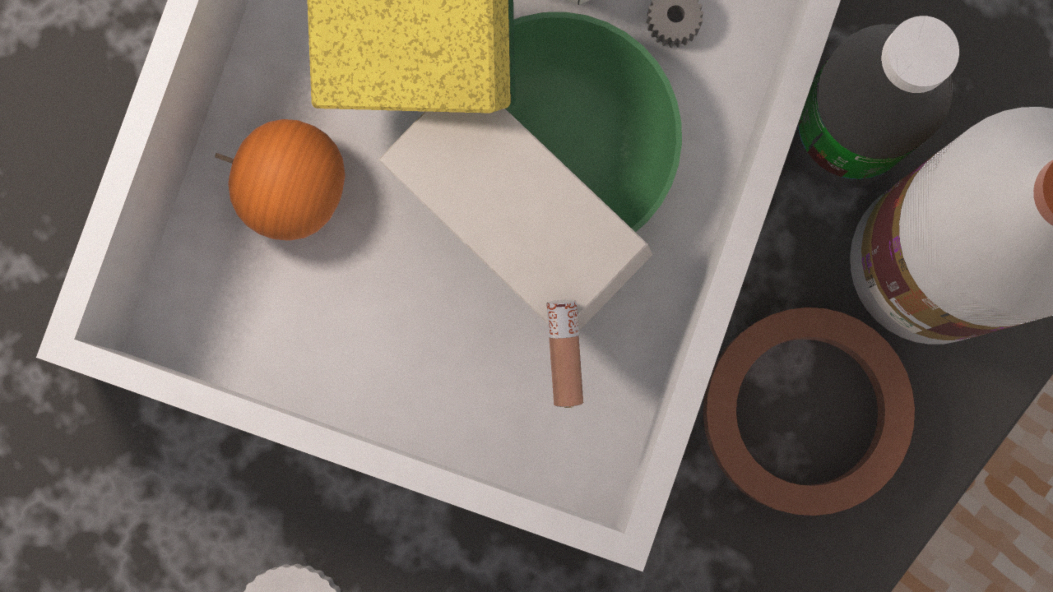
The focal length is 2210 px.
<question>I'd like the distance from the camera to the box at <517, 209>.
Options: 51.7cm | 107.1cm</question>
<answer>107.1cm</answer>
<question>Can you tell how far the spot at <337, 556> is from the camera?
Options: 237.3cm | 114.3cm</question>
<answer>114.3cm</answer>
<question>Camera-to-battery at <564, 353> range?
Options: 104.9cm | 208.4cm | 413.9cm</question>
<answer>104.9cm</answer>
